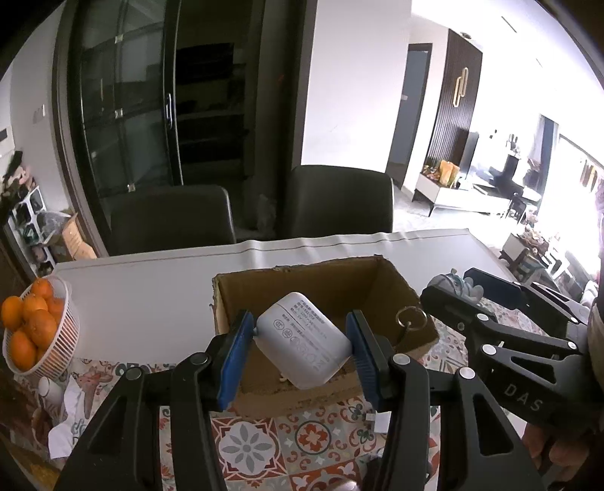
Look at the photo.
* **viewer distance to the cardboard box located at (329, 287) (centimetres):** 32.4
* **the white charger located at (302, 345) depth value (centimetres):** 9.6
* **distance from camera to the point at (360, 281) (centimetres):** 33.6
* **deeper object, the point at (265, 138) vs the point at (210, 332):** point at (265, 138)
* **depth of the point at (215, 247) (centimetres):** 53.9
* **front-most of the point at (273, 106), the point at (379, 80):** point at (379, 80)
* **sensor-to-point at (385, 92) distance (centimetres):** 107.6
